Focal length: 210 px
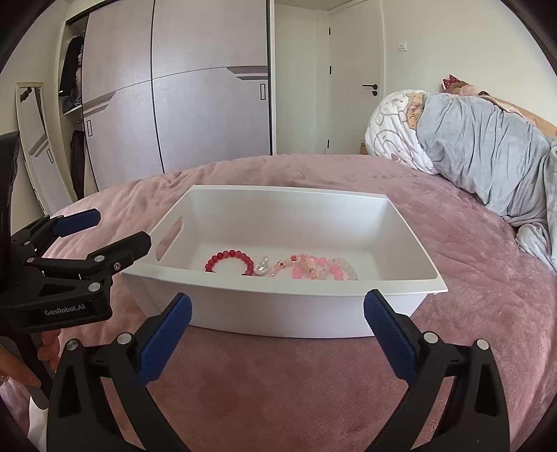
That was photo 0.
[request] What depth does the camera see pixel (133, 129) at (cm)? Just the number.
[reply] 122.9
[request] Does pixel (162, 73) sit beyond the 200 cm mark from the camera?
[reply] No.
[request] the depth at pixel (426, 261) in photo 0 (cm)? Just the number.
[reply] 17.3
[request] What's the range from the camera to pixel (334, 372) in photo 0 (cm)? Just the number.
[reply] 16.6
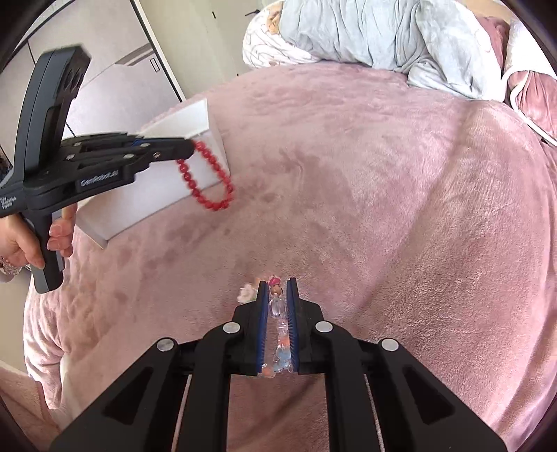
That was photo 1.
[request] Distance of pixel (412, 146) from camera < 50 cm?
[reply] Yes.
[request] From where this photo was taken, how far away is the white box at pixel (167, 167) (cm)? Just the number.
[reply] 26.3
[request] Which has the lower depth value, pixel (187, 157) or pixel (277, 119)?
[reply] pixel (187, 157)
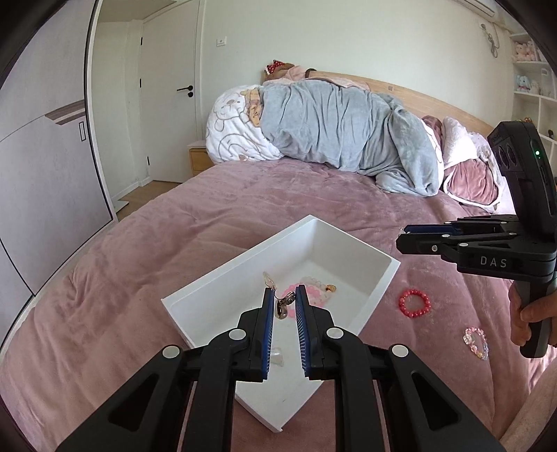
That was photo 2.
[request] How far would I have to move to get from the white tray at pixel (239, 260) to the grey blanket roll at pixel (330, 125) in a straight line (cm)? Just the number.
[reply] 78.7
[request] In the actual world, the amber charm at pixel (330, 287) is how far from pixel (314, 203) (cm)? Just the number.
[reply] 33.2
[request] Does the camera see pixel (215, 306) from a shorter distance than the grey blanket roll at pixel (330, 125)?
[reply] Yes.
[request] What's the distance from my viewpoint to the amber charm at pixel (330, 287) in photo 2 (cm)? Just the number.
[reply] 37.7
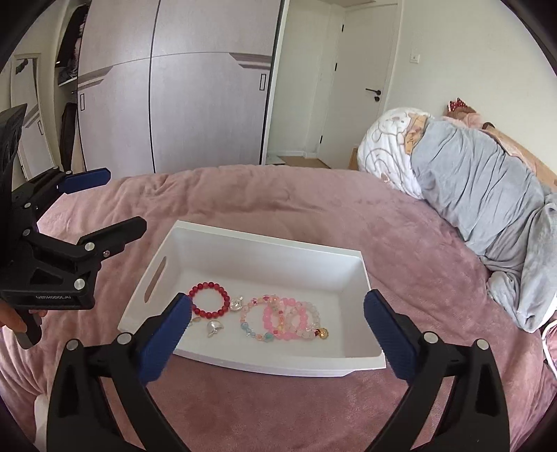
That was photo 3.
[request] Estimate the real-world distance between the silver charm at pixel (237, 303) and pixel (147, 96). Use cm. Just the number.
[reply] 159.3
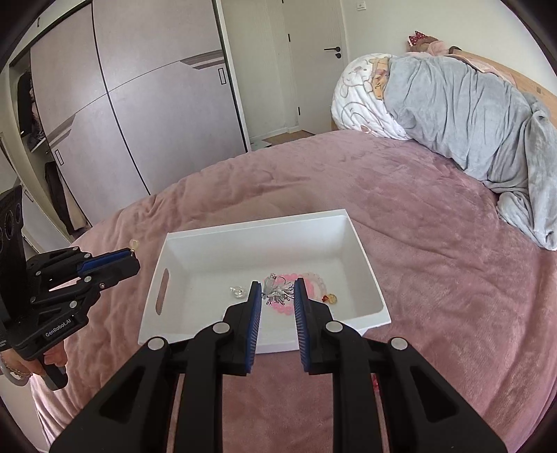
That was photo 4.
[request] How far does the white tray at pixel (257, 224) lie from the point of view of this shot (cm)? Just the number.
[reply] 31.1
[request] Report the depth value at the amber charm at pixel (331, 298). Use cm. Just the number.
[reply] 31.6
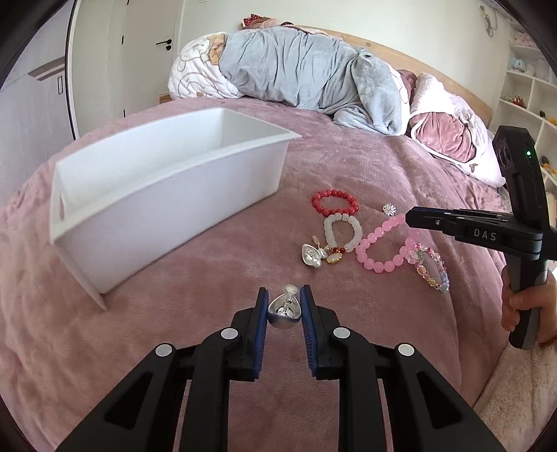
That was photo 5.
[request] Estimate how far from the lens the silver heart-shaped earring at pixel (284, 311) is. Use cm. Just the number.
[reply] 11.1
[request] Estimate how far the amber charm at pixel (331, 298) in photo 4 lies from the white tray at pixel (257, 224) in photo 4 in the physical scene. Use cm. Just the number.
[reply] 16.1
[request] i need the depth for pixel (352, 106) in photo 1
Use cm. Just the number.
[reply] 35.5
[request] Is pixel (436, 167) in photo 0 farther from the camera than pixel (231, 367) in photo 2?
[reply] Yes.
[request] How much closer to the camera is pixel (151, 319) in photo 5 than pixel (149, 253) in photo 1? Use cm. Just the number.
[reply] 10.1
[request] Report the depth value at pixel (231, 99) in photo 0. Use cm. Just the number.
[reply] 138.7
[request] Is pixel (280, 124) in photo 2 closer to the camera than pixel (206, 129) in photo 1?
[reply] No.
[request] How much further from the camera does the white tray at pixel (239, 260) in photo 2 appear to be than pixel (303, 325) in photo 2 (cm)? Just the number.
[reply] 19.6
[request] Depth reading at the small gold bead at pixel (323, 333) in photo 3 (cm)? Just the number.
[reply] 30.0
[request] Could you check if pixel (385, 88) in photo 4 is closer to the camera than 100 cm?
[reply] Yes.
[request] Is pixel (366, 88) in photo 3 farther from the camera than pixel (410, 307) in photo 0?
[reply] Yes.
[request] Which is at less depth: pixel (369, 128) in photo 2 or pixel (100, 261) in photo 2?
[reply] pixel (100, 261) in photo 2
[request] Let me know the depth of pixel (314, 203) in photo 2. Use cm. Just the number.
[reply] 64.2
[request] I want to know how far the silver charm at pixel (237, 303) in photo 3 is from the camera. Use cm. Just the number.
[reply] 31.8
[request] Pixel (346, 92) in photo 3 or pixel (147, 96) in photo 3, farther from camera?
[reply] pixel (346, 92) in photo 3
